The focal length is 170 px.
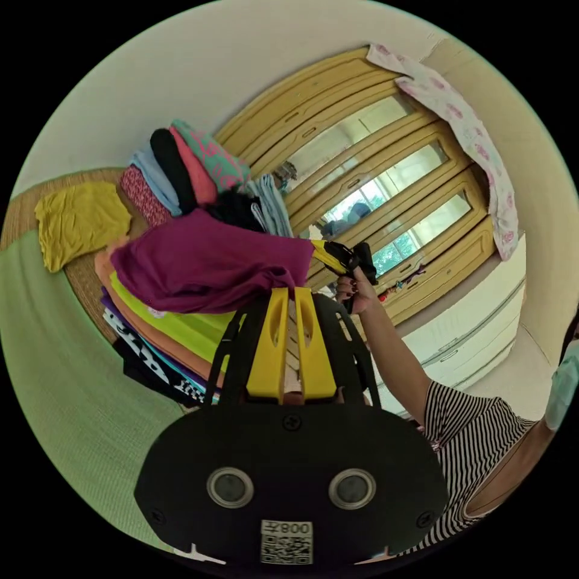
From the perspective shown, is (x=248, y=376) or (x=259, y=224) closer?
(x=248, y=376)

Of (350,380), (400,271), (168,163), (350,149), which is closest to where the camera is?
(350,380)

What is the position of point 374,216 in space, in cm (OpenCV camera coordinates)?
(50.8, -48.3, 91.3)

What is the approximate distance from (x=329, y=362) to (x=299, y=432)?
0.04m

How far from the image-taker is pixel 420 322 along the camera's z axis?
122.6cm

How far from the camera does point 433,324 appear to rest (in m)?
1.22

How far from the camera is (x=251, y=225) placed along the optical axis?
1.719ft

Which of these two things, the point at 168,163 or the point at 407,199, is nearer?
the point at 168,163

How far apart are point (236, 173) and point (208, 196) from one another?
13.9 cm

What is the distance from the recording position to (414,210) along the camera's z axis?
2.782 ft

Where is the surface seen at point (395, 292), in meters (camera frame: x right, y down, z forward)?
(0.766, -0.025, 1.118)

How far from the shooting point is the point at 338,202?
2.948ft

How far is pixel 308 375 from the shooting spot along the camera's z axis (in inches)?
2.70

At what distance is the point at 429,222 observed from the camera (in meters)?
0.88

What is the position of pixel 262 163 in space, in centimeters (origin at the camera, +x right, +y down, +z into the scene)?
(-16.9, -75.2, 79.5)

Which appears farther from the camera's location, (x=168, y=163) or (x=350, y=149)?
(x=350, y=149)

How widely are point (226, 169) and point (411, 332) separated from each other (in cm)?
170.1

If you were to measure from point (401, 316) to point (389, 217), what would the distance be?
2.692ft

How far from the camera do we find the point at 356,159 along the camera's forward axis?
754 mm

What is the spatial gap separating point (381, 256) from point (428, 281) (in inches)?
17.90

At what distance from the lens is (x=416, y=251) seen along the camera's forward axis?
981mm

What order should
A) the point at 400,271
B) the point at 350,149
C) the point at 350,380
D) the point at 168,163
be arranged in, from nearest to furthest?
the point at 350,380
the point at 168,163
the point at 350,149
the point at 400,271

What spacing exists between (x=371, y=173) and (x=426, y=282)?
86.3 centimetres
